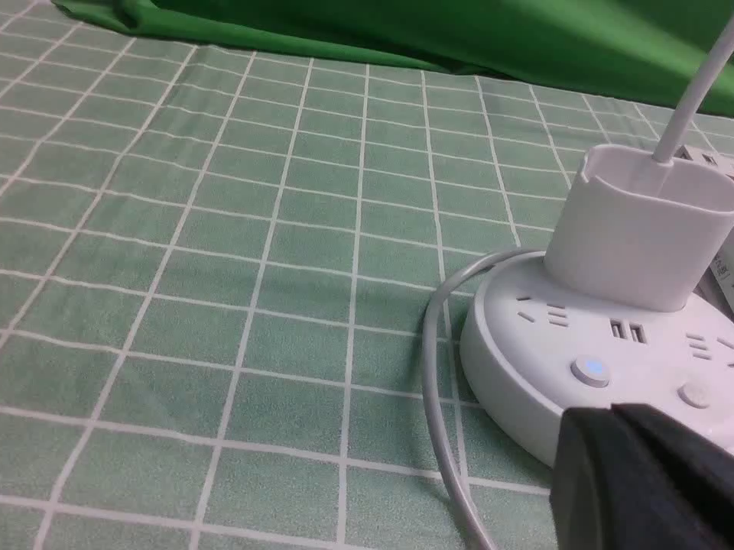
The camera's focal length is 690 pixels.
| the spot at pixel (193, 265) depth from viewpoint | 35.5 centimetres. |
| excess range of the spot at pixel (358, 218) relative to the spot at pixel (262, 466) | 15.1 centimetres. |
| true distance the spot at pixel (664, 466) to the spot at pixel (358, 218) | 32.7 centimetres. |
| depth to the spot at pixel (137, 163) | 42.5 centimetres. |
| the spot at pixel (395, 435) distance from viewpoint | 28.8 centimetres. |
